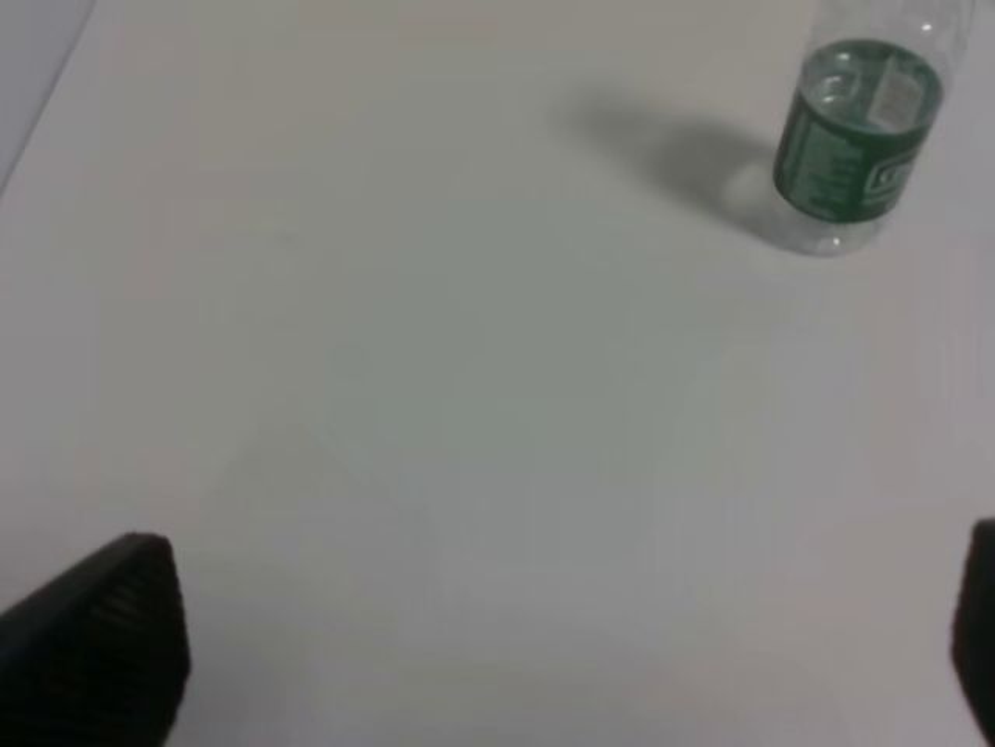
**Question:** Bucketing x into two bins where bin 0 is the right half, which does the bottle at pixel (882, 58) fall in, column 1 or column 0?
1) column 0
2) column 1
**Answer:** 1) column 0

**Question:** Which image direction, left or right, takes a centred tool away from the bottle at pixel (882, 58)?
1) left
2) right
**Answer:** 1) left

